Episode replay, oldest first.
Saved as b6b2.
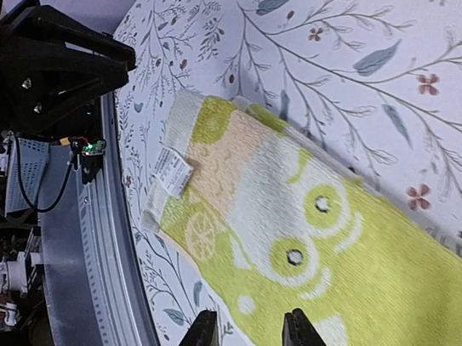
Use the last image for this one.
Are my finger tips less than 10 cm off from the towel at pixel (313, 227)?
yes
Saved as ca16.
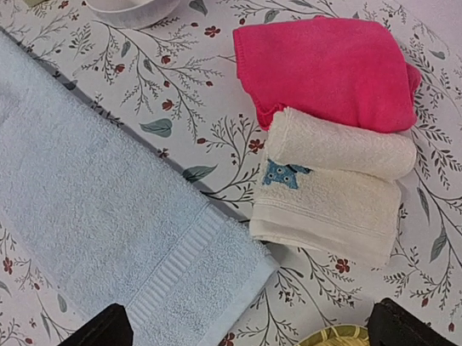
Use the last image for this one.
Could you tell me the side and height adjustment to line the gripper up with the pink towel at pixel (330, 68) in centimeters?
It needs 7.2 cm to the right and 7.0 cm up.
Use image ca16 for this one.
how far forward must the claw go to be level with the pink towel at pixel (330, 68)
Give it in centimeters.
18.6 cm in the pointing direction.
